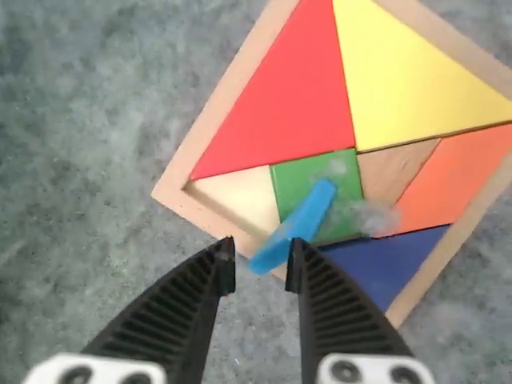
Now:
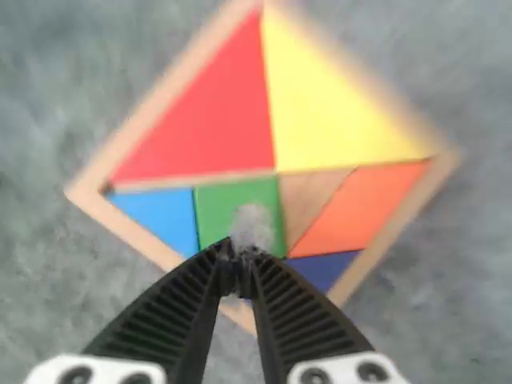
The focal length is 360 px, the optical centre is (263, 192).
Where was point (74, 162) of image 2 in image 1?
[154, 162]
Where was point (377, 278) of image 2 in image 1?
[470, 252]
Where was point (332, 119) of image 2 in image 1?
[414, 87]
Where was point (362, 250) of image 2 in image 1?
[452, 224]
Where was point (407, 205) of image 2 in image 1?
[501, 171]
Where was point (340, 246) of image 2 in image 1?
[430, 221]
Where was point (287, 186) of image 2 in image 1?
[370, 164]
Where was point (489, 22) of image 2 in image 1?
out of view
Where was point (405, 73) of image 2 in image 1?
[488, 26]
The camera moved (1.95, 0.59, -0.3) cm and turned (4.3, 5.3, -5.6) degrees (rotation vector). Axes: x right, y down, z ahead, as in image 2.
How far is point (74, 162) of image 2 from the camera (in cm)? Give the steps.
In image 1: (154, 162)
Lens distortion: small
Corrected for the turn = (154, 162) rotated by (-4.3, -5.3, 5.6) degrees = (119, 176)
Disparity in x = 119 − 74 = 45 px
Pixels from centre = 119 − 263 = -144 px
Depth = (focal length × move right − pixels from centre × move ahead) ÷ disparity = (360 × 1.95 − (-144) × (-0.3)) ÷ 45 = (702 − 43.2) ÷ 45 = 658.8 ÷ 45 = 14.6 cm
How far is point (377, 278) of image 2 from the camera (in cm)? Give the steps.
In image 1: (470, 252)
Lens distortion: small
Corrected for the turn = (470, 252) rotated by (-4.3, -5.3, 5.6) degrees = (423, 295)
Disparity in x = 423 − 377 = 46 px
Pixels from centre = 423 − 263 = 160 px
Depth = (focal length × move right − pixels from centre × move ahead) ÷ disparity = (360 × 1.95 − 160 × (-0.3)) ÷ 46 = (702 − (-48)) ÷ 46 = 750 ÷ 46 = 16.3 cm
